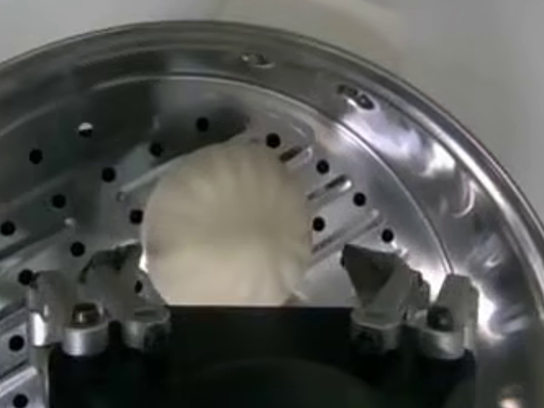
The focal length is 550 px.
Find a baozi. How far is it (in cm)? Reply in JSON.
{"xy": [228, 222], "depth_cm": 21.2}
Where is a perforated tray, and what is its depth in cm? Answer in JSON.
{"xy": [2, 251], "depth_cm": 23.7}
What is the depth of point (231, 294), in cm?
22.1
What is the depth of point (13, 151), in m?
0.241
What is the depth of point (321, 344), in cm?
15.5
